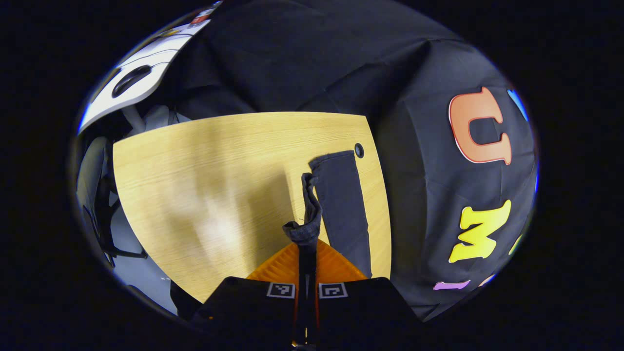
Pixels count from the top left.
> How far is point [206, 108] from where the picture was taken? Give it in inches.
24.1 inches.
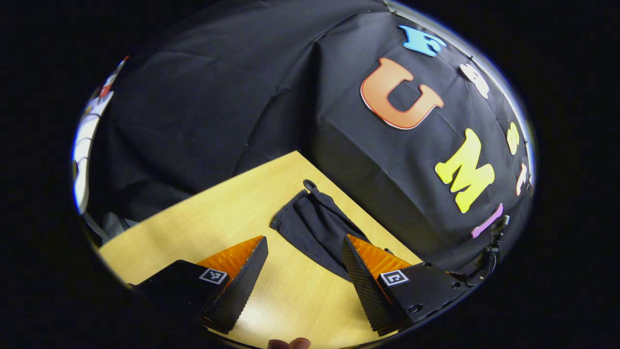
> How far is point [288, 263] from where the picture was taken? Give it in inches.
8.9 inches.
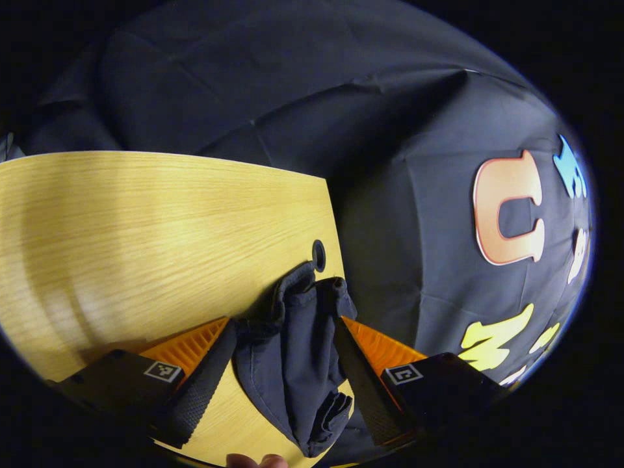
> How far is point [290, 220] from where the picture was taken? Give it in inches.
10.2 inches.
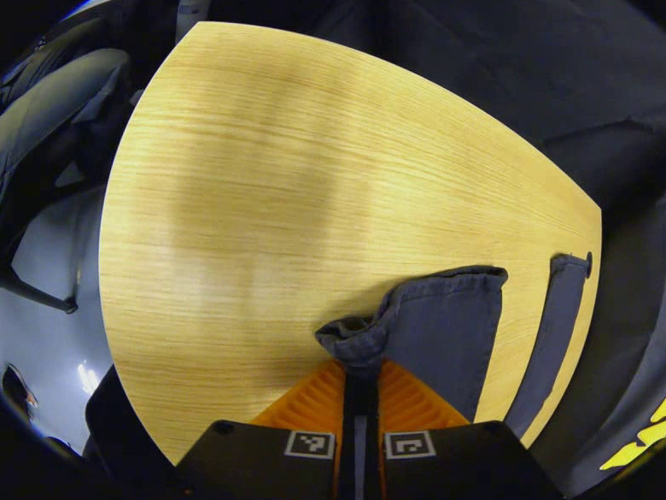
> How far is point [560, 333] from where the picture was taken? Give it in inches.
10.1 inches.
